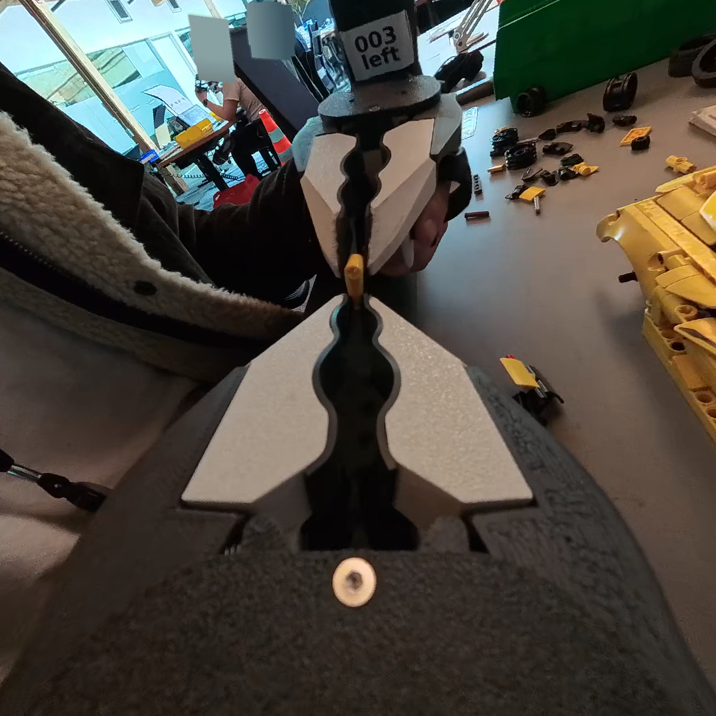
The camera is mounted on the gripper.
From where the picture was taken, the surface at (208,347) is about 31.4 cm away.
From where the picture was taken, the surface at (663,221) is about 18.0 cm away.
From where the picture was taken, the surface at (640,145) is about 30.0 cm away.
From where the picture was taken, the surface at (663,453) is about 15.9 cm away.
